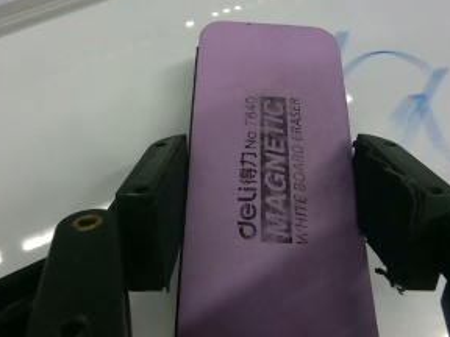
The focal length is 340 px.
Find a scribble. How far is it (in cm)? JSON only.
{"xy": [413, 114], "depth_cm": 14.4}
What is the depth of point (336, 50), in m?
0.11
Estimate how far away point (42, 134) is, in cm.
13.3
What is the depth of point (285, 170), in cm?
8.9
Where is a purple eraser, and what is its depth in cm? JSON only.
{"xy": [274, 281], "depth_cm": 7.8}
